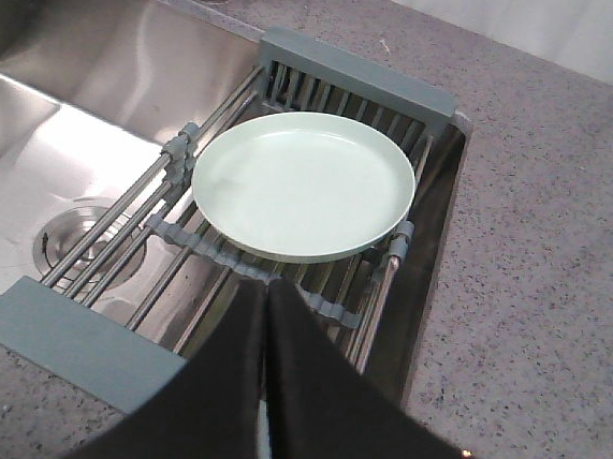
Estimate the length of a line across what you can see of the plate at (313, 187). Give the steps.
Real size ≈ 17.6 cm
Edges: (192, 187), (414, 187)
Size in the image = 414 − 192 = 222 px
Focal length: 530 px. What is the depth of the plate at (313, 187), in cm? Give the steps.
Depth = focal length × real size ÷ size in the image = 530 × 17.6 ÷ 222 = 42.0 cm
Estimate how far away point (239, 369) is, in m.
0.080
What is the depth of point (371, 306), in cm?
35.3
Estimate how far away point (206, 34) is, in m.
0.543
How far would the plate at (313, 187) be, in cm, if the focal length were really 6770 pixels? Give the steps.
Depth = focal length × real size ÷ size in the image = 6770 × 17.6 ÷ 222 = 536.7 cm
